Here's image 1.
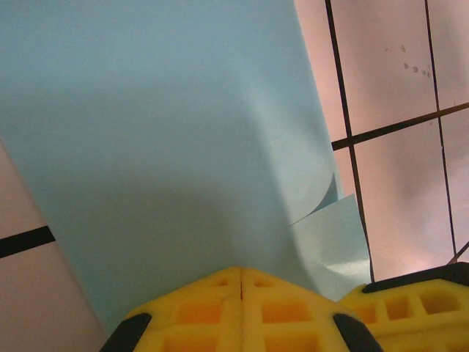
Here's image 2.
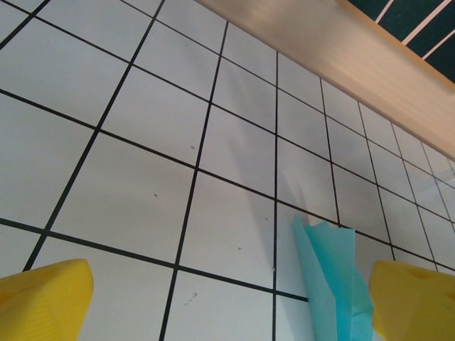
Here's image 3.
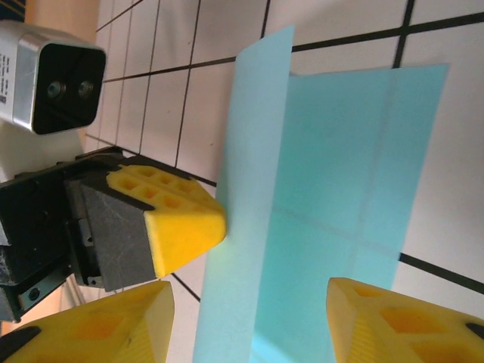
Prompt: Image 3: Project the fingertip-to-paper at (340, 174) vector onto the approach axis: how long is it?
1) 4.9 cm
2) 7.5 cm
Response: 2

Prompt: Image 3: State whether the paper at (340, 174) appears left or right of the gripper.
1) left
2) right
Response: 2

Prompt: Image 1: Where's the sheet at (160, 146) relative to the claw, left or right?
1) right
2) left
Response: 2

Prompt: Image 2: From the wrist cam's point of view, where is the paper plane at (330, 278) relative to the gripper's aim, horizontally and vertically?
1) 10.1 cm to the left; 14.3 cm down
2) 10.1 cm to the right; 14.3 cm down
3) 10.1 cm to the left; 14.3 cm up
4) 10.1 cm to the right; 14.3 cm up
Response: 2

